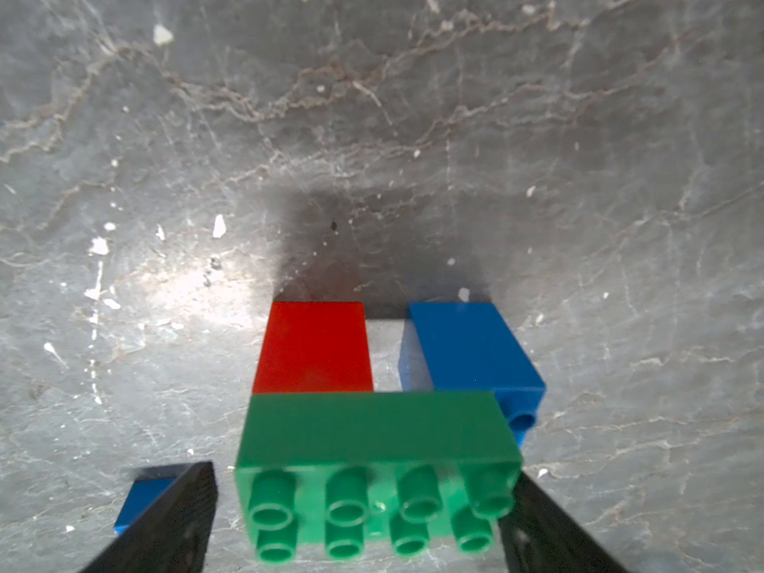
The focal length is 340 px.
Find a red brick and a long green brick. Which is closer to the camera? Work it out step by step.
Red brick: pixel (313, 348), depth ≈ 10.3 cm
Long green brick: pixel (380, 455), depth ≈ 7.4 cm
Comparison: 7.4 < 10.3
Closer to the camera: long green brick
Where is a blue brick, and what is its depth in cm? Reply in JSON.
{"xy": [472, 348], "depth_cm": 10.6}
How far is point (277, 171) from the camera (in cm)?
9.8
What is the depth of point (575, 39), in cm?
8.6
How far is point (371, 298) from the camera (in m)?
0.122
